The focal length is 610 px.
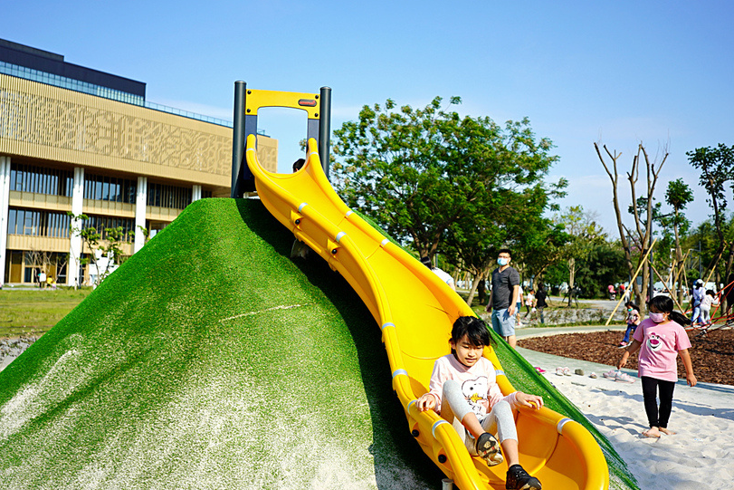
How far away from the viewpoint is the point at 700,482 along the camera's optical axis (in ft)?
18.1

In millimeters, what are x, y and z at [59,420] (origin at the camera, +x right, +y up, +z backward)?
(-2590, -1477, -5017)

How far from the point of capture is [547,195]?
30431 mm

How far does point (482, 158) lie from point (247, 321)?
958 inches

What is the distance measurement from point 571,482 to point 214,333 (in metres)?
3.27

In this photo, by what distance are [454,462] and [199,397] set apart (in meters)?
2.33

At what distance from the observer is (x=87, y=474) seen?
4433 mm

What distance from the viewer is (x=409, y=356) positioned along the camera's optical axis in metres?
5.18

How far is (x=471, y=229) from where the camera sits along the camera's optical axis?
29.3 meters

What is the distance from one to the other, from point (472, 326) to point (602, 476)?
128cm

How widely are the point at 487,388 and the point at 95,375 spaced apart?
3476 millimetres

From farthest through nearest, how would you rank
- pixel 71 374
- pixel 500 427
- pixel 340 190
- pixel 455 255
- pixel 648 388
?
pixel 455 255 > pixel 340 190 > pixel 648 388 > pixel 71 374 > pixel 500 427

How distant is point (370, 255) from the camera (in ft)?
20.7

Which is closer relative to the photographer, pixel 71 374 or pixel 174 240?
pixel 71 374

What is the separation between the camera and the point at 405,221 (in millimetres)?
27752

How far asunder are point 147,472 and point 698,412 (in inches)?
286

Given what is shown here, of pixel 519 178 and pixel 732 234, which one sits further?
pixel 732 234

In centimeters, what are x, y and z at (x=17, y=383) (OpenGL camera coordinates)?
(-337, -134, -575)

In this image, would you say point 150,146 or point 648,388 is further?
point 150,146

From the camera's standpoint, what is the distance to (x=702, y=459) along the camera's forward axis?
20.2 ft

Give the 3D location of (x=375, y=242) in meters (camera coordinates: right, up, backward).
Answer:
(0.08, 0.03, -6.52)

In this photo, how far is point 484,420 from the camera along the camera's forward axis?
418cm

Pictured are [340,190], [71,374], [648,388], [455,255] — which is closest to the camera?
[71,374]
